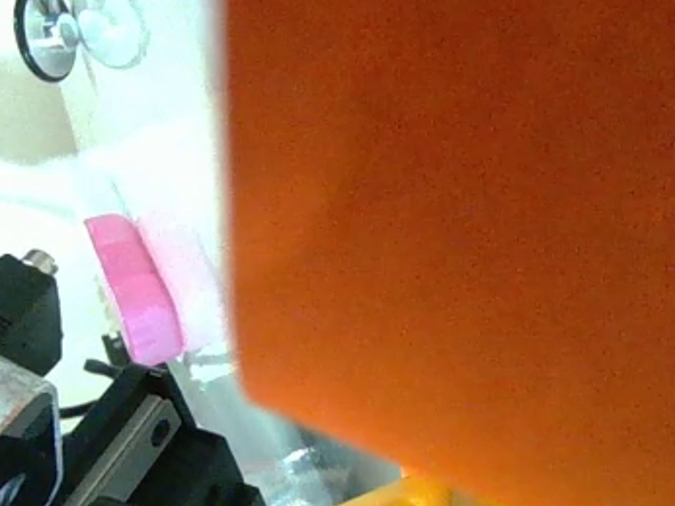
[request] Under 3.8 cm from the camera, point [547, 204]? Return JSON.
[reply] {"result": false}
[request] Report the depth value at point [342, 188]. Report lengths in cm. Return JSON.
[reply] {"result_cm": 6}
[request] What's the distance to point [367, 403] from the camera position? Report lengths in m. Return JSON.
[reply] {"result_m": 0.07}
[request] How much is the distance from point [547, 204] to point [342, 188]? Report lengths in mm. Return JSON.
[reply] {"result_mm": 17}
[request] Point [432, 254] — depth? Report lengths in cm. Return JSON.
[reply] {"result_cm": 6}
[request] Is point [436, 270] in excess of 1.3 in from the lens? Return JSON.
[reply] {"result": true}
